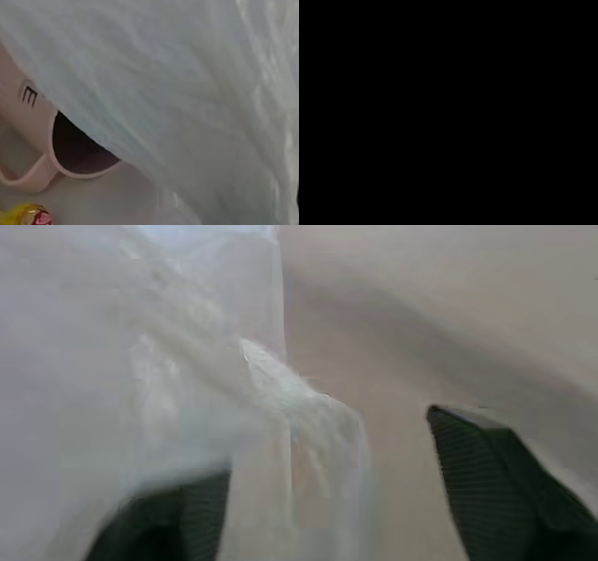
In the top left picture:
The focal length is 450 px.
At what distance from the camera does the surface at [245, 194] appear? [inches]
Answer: approx. 2.5 in
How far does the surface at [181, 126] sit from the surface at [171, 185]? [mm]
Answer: approx. 9 mm
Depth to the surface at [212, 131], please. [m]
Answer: approx. 0.069 m
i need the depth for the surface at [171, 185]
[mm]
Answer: approx. 69 mm
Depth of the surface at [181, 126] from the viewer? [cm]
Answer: approx. 7.1 cm
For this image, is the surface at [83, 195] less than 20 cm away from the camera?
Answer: no
